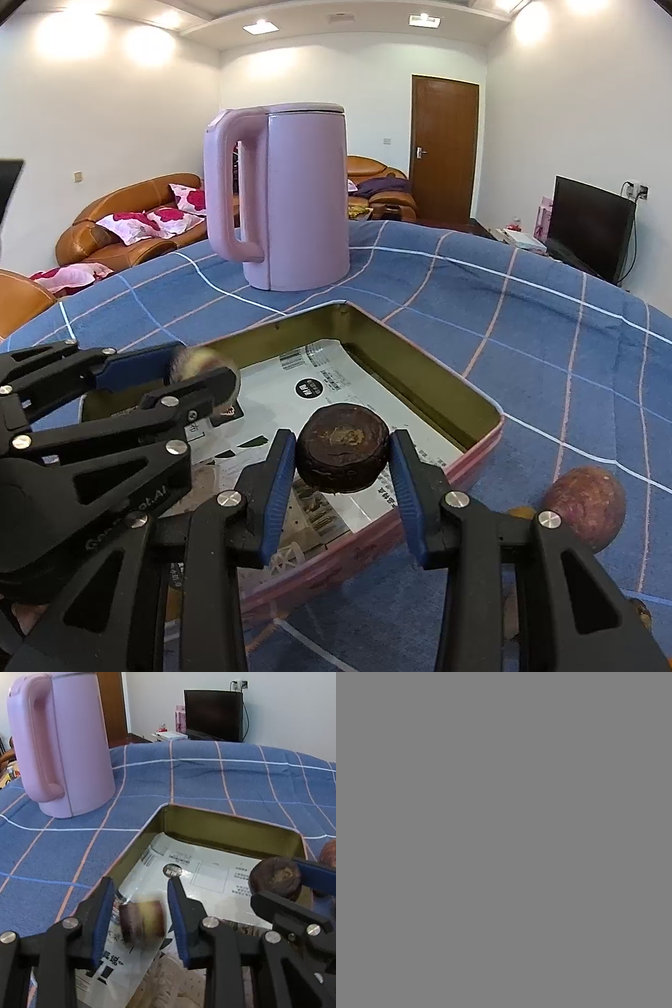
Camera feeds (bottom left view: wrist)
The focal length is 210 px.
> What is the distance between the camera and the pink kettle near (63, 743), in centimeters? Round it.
22 cm
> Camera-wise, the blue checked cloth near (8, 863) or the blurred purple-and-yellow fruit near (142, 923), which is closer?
the blurred purple-and-yellow fruit
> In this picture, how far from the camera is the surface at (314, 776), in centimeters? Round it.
33 cm
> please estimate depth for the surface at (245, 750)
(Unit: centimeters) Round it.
35 cm
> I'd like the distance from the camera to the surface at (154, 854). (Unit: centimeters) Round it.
21 cm
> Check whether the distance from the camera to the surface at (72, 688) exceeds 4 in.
yes
